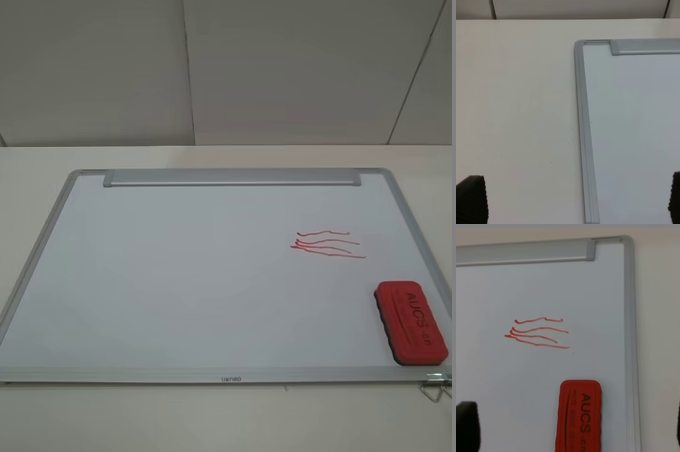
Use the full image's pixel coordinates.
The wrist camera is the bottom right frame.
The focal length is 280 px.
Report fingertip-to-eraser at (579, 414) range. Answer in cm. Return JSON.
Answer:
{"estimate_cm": 27.0}
